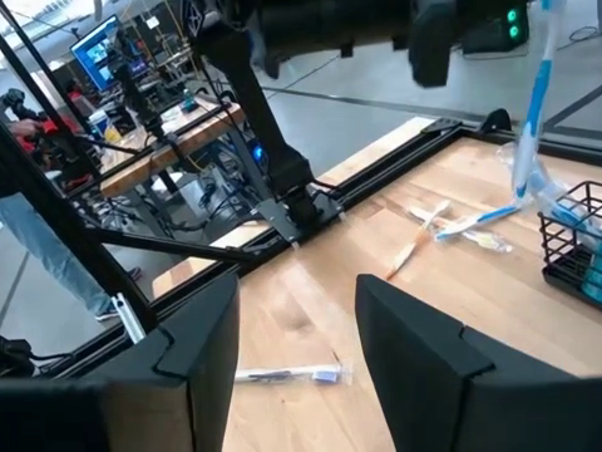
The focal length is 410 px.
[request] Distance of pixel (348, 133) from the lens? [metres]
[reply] Estimated at 3.34 m.
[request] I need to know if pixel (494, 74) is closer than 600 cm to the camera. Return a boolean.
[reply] true
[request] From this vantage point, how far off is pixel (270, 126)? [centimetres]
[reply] Looks like 68 cm.
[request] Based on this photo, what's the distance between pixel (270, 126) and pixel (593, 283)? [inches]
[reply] The distance is about 19 in.
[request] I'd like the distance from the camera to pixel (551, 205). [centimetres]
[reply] 44 cm.
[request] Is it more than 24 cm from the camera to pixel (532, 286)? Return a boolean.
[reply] true
